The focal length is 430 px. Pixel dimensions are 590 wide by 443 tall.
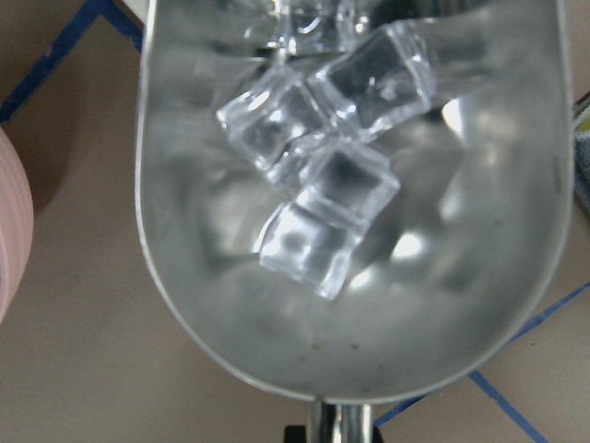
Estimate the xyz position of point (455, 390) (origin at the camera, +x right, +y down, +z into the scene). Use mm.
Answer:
(148, 158, 393)

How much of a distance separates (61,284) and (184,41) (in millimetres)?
236

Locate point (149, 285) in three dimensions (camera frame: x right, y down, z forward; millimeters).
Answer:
(-112, 50, 327)

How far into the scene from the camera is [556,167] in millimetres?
171

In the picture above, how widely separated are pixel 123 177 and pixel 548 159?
0.815ft

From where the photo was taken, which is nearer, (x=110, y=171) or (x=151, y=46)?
(x=151, y=46)

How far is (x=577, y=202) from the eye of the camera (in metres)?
0.318

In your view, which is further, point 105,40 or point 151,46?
point 105,40

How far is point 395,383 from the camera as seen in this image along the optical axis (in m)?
0.134

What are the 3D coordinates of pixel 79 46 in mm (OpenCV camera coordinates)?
(-129, -103, 253)

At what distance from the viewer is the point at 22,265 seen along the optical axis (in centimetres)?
23.2

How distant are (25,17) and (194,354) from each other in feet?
0.875

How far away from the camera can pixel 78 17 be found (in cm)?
24.7

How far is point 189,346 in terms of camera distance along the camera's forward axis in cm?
35.5

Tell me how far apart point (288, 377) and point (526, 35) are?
0.162 m

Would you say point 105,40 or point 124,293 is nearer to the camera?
point 105,40

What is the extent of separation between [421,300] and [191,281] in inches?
3.51

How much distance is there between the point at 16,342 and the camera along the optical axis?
1.123ft

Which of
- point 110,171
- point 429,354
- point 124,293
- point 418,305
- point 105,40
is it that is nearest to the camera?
point 429,354

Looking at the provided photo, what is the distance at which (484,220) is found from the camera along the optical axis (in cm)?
18.0

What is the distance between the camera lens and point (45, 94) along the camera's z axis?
0.264 metres

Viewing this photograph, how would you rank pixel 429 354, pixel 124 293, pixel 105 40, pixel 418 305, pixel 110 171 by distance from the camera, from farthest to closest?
pixel 124 293
pixel 110 171
pixel 105 40
pixel 418 305
pixel 429 354

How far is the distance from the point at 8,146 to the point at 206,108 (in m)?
0.126
